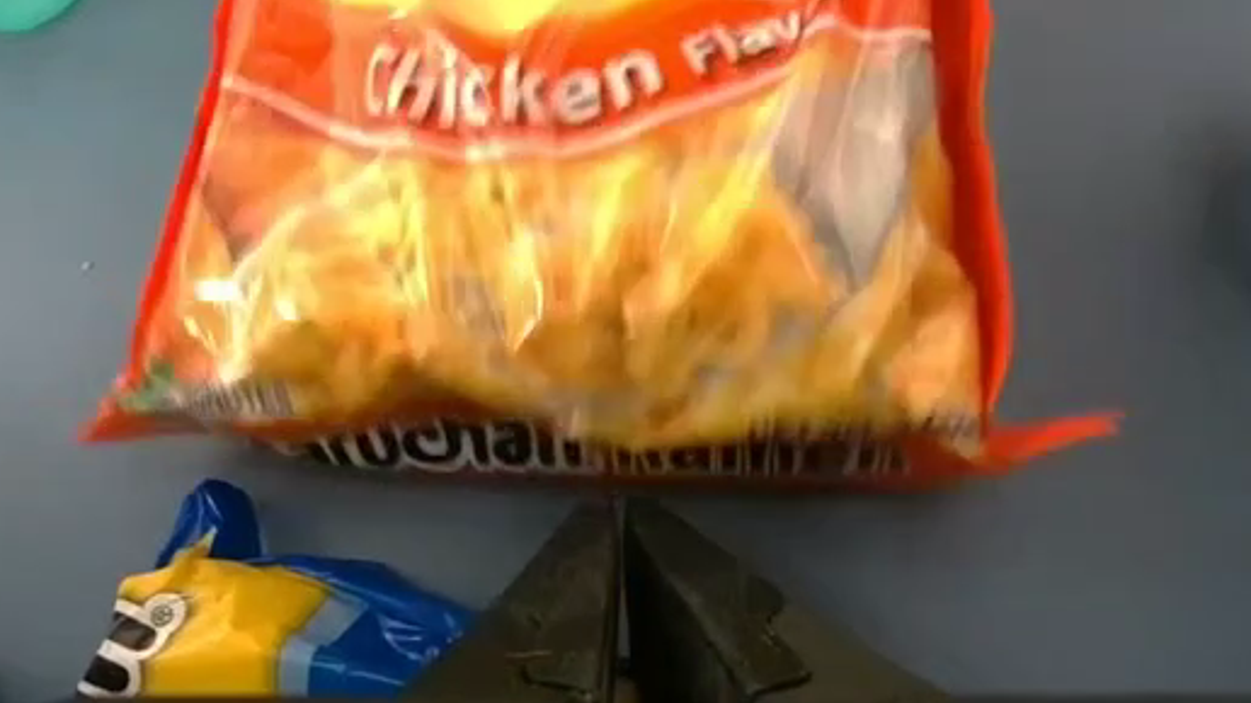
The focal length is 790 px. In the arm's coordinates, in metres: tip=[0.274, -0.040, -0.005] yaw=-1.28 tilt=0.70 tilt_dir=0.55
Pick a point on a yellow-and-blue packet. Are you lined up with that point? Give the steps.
Yellow-and-blue packet: at (292, 631)
Where the gripper would land if lowered straight down: (626, 536)
Error right in the image ≈ -0.038 m
Error up in the image ≈ -0.014 m
Image right, in the arm's axes = (cos(yaw), sin(yaw)) = (cos(-1.28), sin(-1.28)) = (0.287, -0.958)
Image up, in the arm's axes = (-sin(yaw), cos(yaw)) = (0.958, 0.287)
Move = error right * image right + error up * image up = -0.038 * (0.287, -0.958) + (-0.014) * (0.958, 0.287) = (-0.024, 0.032) m
Target = tip + move = (0.274, -0.040) + (-0.024, 0.032) = (0.250, -0.008) m
Distance to move = sqrt((-0.024)^2 + 0.032^2) = 0.040 m
Lined up (within 0.02 m)? 0.040 >= 0.02, so no
